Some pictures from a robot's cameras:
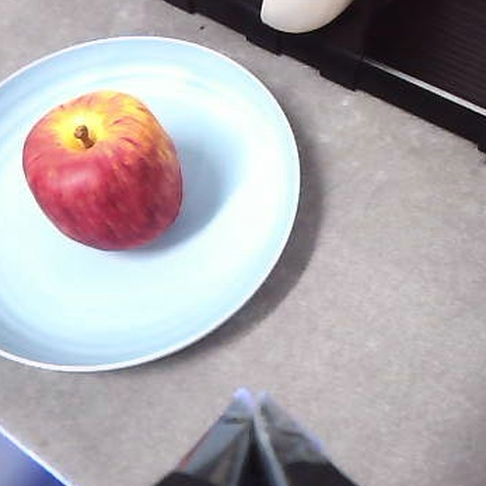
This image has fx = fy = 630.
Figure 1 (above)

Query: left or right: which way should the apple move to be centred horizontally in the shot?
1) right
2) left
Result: 1)
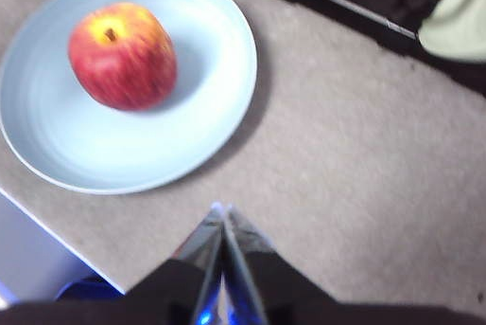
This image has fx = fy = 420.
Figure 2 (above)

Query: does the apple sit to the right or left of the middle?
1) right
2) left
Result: 2)
